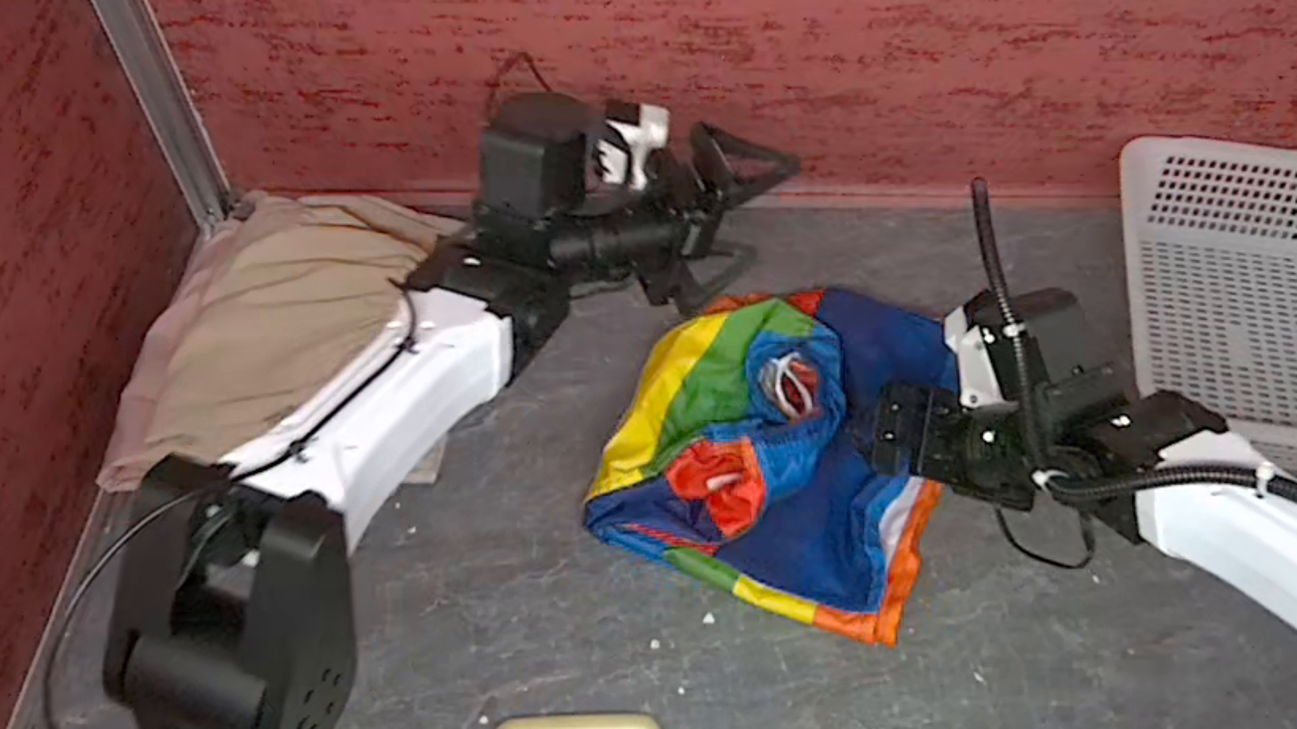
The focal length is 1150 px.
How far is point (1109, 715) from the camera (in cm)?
89.3
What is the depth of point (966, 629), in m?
0.94
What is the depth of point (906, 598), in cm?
92.5
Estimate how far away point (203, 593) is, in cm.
52.7
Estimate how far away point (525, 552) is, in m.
0.98
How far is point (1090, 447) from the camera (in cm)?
65.1
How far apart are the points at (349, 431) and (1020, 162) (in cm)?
88.6
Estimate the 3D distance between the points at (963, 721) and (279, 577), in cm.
59.0
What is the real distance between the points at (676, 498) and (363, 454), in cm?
45.0
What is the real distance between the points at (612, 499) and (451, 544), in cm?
15.0
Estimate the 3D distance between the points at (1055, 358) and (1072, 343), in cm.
1.4
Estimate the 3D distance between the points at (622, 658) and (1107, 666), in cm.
38.8
